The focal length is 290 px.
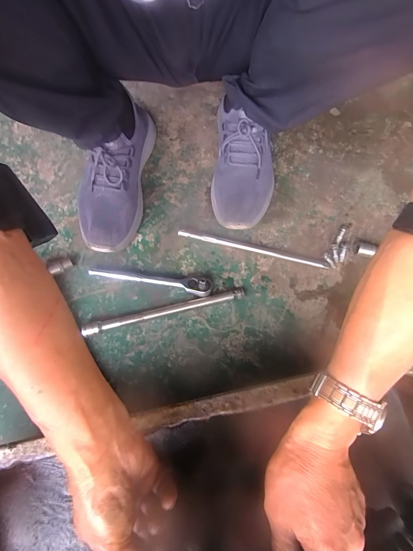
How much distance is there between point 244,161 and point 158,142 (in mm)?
180

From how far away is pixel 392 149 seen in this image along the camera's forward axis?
539 mm

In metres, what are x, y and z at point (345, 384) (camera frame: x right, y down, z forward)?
(0.107, 0.084, 0.221)

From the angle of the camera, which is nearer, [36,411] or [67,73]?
[36,411]

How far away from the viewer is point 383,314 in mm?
209

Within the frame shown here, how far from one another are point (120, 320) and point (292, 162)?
40.3 cm

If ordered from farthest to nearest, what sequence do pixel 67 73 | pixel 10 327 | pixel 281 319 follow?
1. pixel 281 319
2. pixel 67 73
3. pixel 10 327

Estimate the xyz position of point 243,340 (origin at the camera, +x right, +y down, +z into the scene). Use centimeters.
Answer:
(5.7, 9.9, 44.4)

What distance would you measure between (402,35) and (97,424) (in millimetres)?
342

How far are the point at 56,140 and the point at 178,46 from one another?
30.6 centimetres

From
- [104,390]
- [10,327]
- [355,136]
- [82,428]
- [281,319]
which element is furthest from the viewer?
[355,136]

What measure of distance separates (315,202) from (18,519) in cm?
63.4

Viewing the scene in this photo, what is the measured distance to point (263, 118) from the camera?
0.37 meters

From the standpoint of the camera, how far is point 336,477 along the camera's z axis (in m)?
0.23

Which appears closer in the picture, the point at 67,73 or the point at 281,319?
the point at 67,73

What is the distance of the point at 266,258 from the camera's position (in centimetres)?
48.5

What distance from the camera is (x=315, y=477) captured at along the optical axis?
0.22 metres

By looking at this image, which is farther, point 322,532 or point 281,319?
point 281,319

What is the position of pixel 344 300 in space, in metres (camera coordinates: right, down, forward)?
(0.220, 0.040, 0.460)

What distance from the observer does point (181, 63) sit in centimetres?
39.4

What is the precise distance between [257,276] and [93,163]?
1.013 ft

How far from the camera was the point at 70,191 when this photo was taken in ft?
1.72

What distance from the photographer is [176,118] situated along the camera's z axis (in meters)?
0.56
